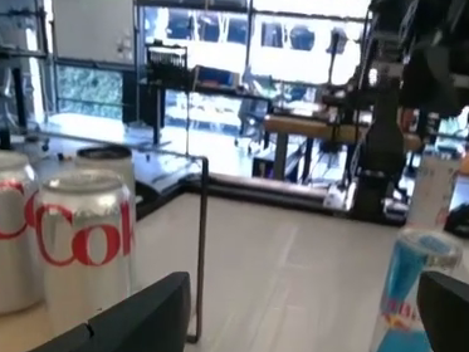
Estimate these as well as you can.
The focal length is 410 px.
From the camera's view, a person staring at the blue can at column 426, row 252 hears 'look at the Coke can at column 82, row 214'. Which way do they turn, right or left?
A) left B) right
Answer: A)
If the photo were mistakenly rotated 180 degrees and then flipped left-to-right, which side of centre would the Coke can at column 82, row 214 be on, right or left?
A) left B) right
Answer: A)
